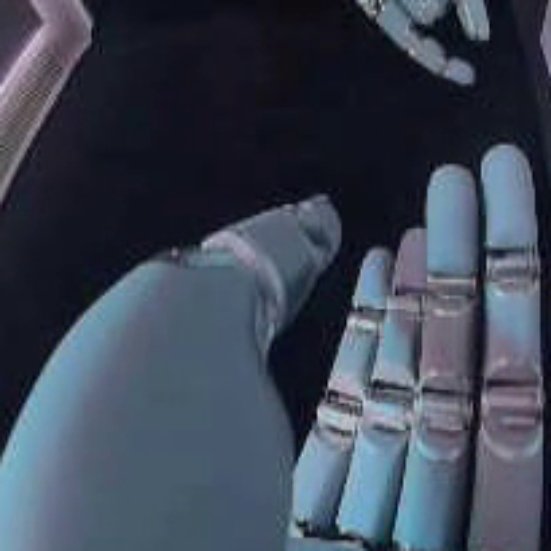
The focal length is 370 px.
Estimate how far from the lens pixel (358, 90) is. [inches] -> The depth is 38.4 inches.
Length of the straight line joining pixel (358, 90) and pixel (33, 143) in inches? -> Around 51.0 inches.
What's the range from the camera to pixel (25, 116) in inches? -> 50.9 inches, roughly.
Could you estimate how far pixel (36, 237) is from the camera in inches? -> 41.0 inches.
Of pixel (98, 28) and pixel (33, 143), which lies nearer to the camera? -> Pixel (33, 143) is the nearer one.
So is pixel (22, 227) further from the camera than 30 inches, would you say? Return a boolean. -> true
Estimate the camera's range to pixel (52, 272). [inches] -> 37.9 inches, roughly.
